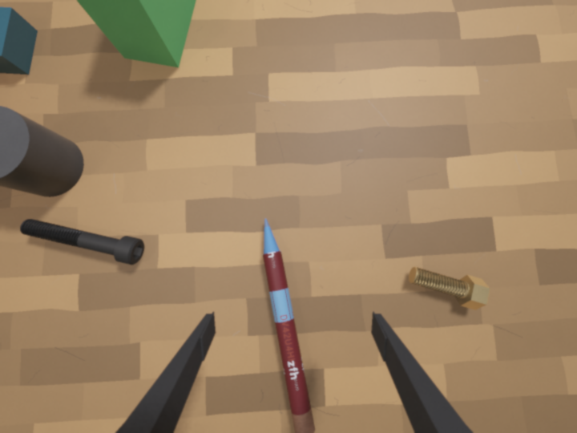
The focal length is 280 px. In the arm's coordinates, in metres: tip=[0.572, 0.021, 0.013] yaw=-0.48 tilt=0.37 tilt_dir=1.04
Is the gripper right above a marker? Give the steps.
Marker: pixel (287, 335)
Going straight down, the gripper lands at: (291, 297)
Offset right in the picture ≈ -0.003 m
Offset up in the picture ≈ -0.022 m
Picture right, in the arm's axes = (cos(yaw), sin(yaw)) = (cos(-0.48), sin(-0.48)) = (0.887, -0.462)
Picture up, in the arm's axes = (-sin(yaw), cos(yaw)) = (0.462, 0.887)
Move = offset right · picture right + offset up · picture up = -0.003 · (0.887, -0.462) + (-0.022) · (0.462, 0.887) = (-0.013, -0.018) m
New position = tip + move = (0.572, 0.021) + (-0.013, -0.018) = (0.559, 0.003) m
Distance to move = √((-0.013)² + (-0.018)²) = 0.022 m
Lined up (within 0.02 m)? 0.022 ≥ 0.02, so no
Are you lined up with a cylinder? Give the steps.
Cylinder: pixel (36, 157)
Going straight down, the gripper lands at: (291, 297)
Offset right in the picture ≈ -0.157 m
Offset up in the picture ≈ 0.091 m
Picture right, in the arm's axes = (cos(yaw), sin(yaw)) = (cos(-0.48), sin(-0.48)) = (0.887, -0.462)
Picture up, in the arm's axes = (-sin(yaw), cos(yaw)) = (0.462, 0.887)
Move = offset right · picture right + offset up · picture up = -0.157 · (0.887, -0.462) + 0.091 · (0.462, 0.887) = (-0.097, 0.153) m
New position = tip + move = (0.572, 0.021) + (-0.097, 0.153) = (0.475, 0.174) m
Distance to move = √((-0.097)² + 0.153²) = 0.181 m
Lined up (within 0.02 m)? 0.181 ≥ 0.02, so no
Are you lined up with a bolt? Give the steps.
Bolt: pixel (462, 289)
Going straight down, the gripper lands at: (291, 297)
Offset right in the picture ≈ 0.115 m
Offset up in the picture ≈ 0.007 m
Picture right, in the arm's axes = (cos(yaw), sin(yaw)) = (cos(-0.48), sin(-0.48)) = (0.887, -0.462)
Picture up, in the arm's axes = (-sin(yaw), cos(yaw)) = (0.462, 0.887)
Move = offset right · picture right + offset up · picture up = 0.115 · (0.887, -0.462) + 0.007 · (0.462, 0.887) = (0.105, -0.047) m
New position = tip + move = (0.572, 0.021) + (0.105, -0.047) = (0.677, -0.026) m
Distance to move = √(0.105² + (-0.047)²) = 0.115 m
Lined up (within 0.02 m)? 0.115 ≥ 0.02, so no
